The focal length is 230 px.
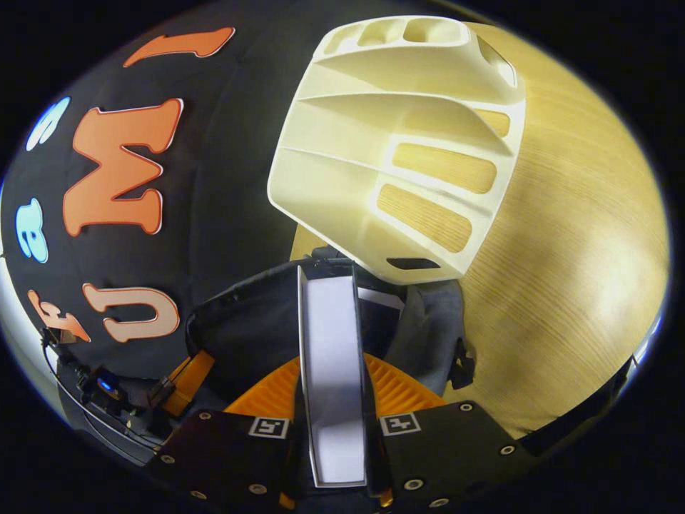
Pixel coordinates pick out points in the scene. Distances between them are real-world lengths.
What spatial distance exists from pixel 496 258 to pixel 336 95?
0.309 m

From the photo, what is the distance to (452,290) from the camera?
224mm

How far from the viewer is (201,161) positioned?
406 millimetres

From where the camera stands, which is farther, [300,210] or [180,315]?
[180,315]

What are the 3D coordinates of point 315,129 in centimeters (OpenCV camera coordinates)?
(-3.3, -19.8, 26.6)

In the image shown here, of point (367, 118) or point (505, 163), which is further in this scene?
point (367, 118)

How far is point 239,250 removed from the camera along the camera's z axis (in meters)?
0.614

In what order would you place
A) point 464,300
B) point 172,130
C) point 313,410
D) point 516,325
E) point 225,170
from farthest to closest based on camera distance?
point 225,170 → point 172,130 → point 464,300 → point 516,325 → point 313,410

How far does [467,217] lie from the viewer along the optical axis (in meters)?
0.237

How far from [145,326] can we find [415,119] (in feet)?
2.878

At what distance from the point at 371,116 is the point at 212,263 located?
56.6cm

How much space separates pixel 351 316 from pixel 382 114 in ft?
1.101

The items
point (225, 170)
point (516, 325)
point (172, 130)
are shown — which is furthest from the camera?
point (225, 170)

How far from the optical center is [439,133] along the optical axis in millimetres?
255

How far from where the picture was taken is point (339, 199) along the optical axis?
0.349 metres

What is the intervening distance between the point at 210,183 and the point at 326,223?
0.381 meters

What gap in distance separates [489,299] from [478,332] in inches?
1.80

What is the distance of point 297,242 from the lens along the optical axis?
70.1cm

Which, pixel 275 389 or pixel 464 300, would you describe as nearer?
pixel 275 389

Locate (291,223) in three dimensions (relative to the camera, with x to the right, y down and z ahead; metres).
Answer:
(-0.154, -0.118, 0.675)

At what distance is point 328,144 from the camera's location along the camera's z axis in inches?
11.36

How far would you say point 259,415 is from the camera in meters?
0.067

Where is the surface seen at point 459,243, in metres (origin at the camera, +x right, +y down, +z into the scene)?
(0.140, -0.019, 0.248)
